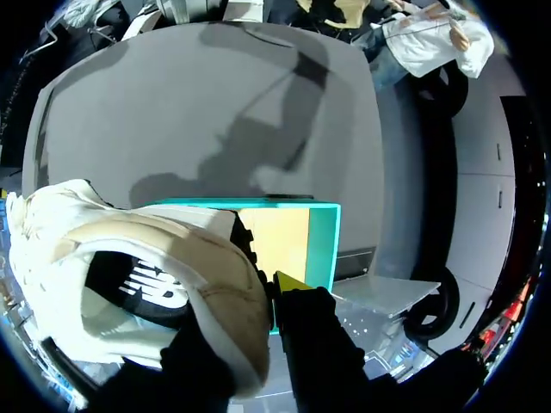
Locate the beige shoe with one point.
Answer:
[129, 283]

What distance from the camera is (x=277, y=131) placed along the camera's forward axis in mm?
441

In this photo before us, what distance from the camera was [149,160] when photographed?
38.6cm

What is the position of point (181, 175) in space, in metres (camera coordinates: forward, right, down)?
(0.408, -0.214, -0.073)

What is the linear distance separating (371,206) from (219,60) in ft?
2.114

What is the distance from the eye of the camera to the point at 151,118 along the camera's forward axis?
373 mm

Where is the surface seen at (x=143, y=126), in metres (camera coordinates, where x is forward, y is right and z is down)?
(0.371, -0.336, -0.210)

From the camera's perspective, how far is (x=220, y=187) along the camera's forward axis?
1.408 ft

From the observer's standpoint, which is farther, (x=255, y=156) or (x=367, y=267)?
(x=367, y=267)

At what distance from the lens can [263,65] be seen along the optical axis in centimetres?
41.3

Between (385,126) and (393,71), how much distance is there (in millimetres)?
718

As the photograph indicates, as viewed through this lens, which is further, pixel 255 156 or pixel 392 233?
pixel 392 233

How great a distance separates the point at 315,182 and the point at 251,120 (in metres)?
0.232

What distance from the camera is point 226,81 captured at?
401 millimetres

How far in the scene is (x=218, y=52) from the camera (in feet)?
1.253

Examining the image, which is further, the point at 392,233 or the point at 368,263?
the point at 392,233

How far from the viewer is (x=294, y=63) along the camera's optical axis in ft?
1.402

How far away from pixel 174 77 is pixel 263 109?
28.1 centimetres
